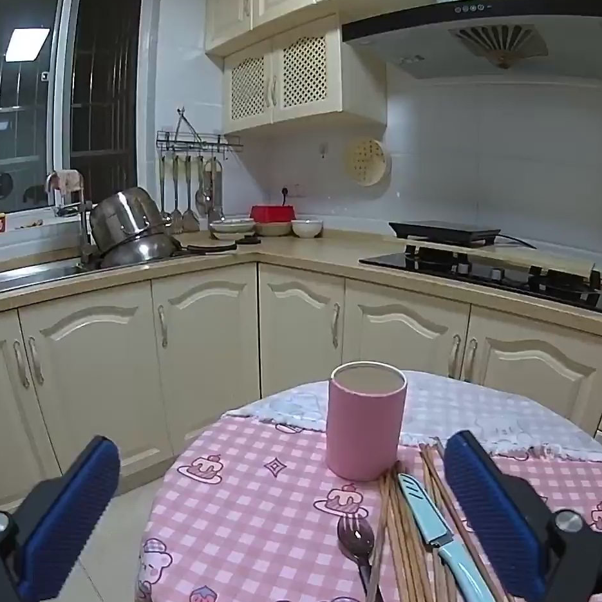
Q: Could you tell me the width of the pink cup @ <357, 448> (inches)?
A: 3.1 inches.
Q: Which sits closer to the camera, the pink cup @ <357, 448> or the pink checked cloth @ <246, 582>, in this frame?
A: The pink checked cloth.
Q: Give the 3D distance separating the pink cup @ <357, 448> and the pink checked cloth @ <246, 582>. [inches]
A: 7.0 inches.
Q: Along whichever side is longest, how long is the pink cup @ <357, 448> (inches)?
A: 5.3 inches.
